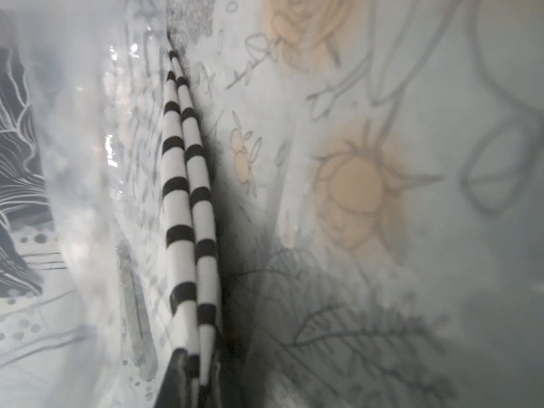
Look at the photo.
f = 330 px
pixel column 215, row 353 camera depth:
86 millimetres
pixel column 0, row 155 depth from viewpoint:
404 millimetres
greater camera distance (pixel column 302, row 202, pixel column 228, row 228):
pixel column 228, row 228
pixel column 39, row 336 depth:
475 millimetres
